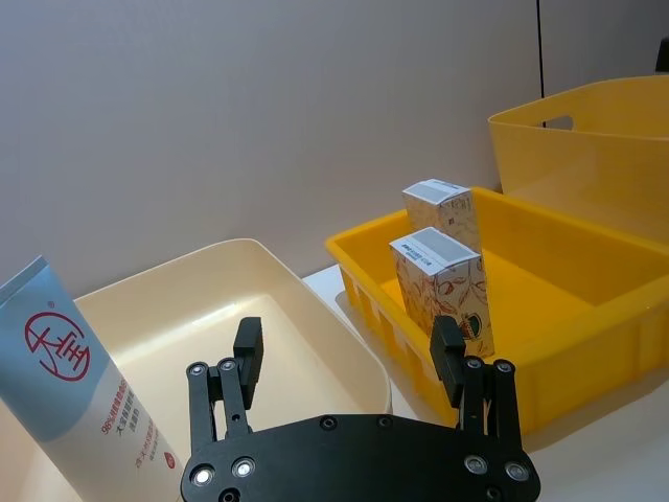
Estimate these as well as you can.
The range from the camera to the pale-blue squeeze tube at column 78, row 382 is 19.9 centimeters.
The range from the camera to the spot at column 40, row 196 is 38.5 centimeters.
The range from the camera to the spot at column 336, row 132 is 47.0 centimeters.
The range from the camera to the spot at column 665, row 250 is 25.7 centimeters.
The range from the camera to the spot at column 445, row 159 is 53.6 centimeters.
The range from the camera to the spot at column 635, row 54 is 59.4 centimeters.
